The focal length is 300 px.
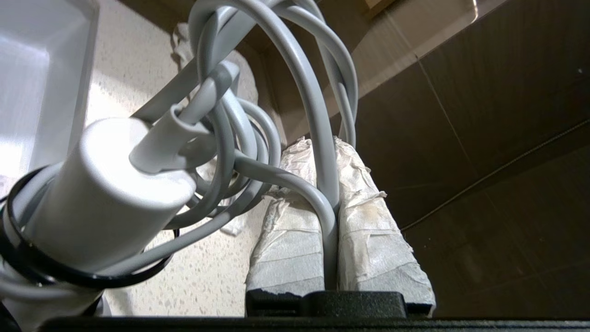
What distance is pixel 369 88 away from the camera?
465 millimetres

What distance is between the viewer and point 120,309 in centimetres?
26.3
